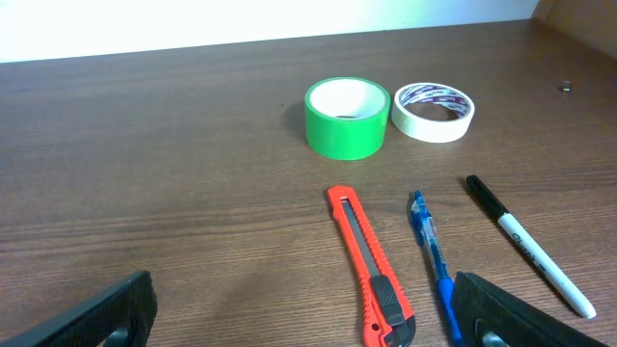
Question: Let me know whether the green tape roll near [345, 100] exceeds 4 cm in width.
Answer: Yes.

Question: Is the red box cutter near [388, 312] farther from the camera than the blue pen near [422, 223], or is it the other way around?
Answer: The blue pen.

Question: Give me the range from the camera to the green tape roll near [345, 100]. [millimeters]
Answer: 375 mm.

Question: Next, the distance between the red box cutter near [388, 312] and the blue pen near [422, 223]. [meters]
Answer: 0.088 m.

